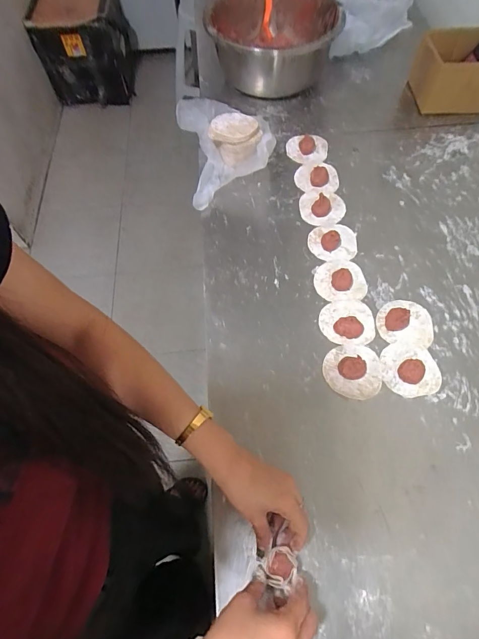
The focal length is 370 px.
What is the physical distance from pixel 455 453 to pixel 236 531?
0.299m

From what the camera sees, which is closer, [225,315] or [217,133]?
[225,315]

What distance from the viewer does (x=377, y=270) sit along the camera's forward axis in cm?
60.8

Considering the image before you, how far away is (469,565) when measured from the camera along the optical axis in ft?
1.378

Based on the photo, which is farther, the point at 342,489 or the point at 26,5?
the point at 26,5

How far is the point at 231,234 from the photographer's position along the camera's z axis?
67.0 cm

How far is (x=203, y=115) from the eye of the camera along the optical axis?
2.482ft

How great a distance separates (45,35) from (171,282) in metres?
1.462

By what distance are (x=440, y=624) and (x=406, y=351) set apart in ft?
1.044

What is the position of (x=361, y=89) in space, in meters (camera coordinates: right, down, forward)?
(0.312, -0.589, 0.942)

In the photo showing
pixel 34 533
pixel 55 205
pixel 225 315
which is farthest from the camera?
pixel 55 205

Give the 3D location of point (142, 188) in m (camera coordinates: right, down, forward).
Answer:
(-0.529, -0.717, 2.015)

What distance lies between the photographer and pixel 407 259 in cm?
62.0

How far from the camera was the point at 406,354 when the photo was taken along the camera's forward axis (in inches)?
21.19

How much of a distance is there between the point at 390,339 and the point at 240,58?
684 mm

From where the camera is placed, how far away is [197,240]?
1.782 m

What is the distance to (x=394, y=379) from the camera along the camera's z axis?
0.522 m

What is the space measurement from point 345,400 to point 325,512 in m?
0.143

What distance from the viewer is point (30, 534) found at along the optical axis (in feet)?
0.619

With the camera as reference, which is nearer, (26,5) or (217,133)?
(217,133)

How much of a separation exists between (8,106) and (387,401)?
6.611ft

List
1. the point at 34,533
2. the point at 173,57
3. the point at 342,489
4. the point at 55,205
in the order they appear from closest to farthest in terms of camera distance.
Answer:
the point at 34,533 < the point at 342,489 < the point at 55,205 < the point at 173,57

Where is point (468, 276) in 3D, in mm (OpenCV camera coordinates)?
(373, -69, 599)
